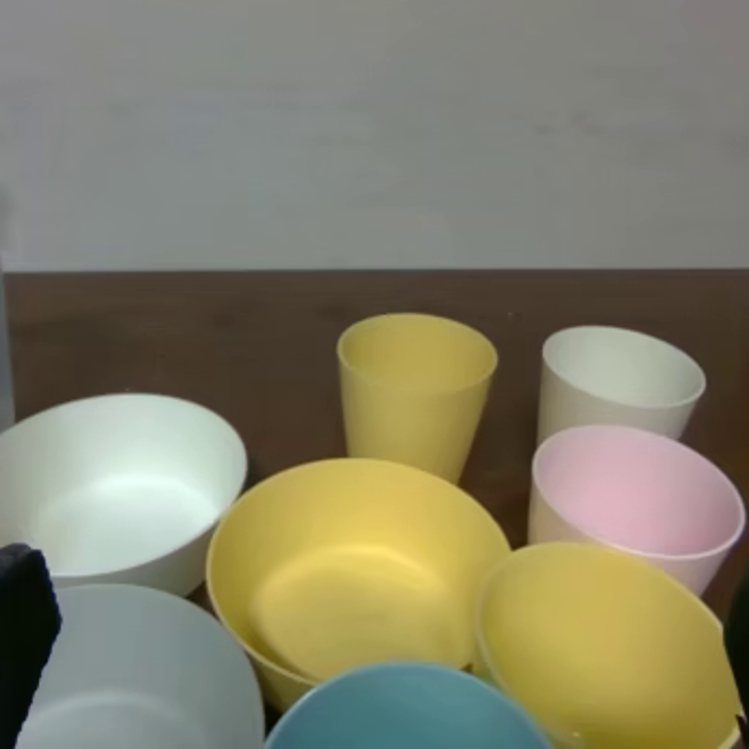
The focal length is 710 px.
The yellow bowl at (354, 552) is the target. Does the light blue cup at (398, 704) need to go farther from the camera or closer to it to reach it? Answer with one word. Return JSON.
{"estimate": "farther"}
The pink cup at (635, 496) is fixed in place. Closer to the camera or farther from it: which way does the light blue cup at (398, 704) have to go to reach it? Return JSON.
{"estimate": "farther"}
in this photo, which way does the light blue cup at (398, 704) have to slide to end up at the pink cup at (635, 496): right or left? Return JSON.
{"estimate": "right"}
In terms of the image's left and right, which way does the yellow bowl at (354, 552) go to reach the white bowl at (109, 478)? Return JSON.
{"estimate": "left"}
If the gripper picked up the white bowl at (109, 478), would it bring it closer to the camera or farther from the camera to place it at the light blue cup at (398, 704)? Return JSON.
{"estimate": "closer"}
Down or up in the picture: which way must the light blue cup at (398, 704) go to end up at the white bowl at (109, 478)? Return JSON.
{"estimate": "up"}
